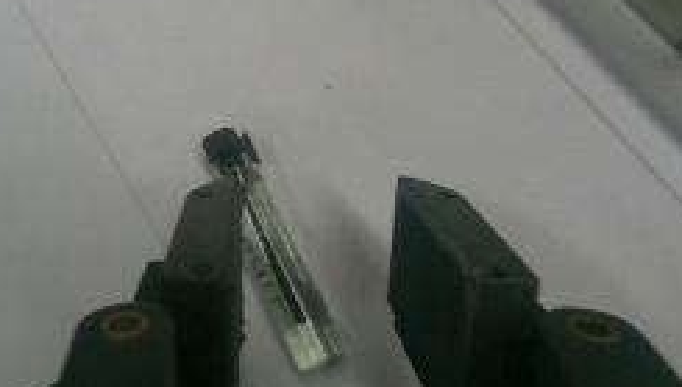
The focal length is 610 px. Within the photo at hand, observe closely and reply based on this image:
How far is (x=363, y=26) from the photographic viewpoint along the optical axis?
0.142 metres

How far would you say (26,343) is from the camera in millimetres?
120

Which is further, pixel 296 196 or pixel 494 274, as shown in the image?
pixel 296 196

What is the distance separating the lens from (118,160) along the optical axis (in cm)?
13.2

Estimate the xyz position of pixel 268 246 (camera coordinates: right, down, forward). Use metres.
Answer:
(-0.015, 0.011, 0.122)

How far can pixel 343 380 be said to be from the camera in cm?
12.0

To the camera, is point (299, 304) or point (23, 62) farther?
point (23, 62)

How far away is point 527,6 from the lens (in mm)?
144

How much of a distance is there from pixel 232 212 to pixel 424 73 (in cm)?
6.9

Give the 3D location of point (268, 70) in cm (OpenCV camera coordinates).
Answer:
(-1.7, -2.8, 13.9)

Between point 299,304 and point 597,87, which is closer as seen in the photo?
point 299,304

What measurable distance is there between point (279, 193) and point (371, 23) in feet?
0.150

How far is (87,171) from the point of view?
0.431ft

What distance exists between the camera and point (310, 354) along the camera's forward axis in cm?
11.8

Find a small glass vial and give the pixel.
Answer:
(288, 277)

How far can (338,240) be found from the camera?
128 millimetres

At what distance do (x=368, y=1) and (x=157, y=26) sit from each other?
51 mm
